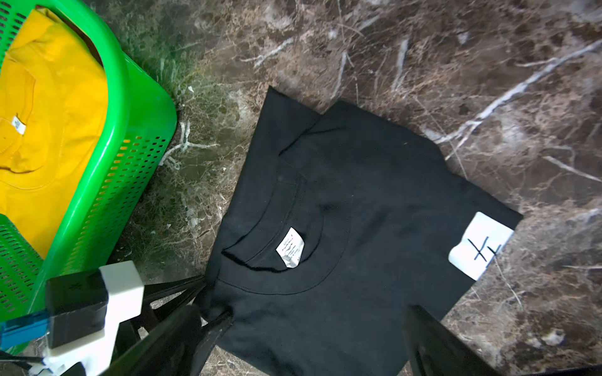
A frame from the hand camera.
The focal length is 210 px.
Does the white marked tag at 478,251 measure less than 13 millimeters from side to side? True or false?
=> false
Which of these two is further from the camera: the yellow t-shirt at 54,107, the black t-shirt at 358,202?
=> the yellow t-shirt
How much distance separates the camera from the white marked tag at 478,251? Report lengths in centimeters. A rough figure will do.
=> roughly 18 centimeters
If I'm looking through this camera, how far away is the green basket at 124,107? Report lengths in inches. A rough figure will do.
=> roughly 6 inches
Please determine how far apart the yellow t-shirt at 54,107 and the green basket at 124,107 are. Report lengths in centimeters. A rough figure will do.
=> roughly 16 centimeters
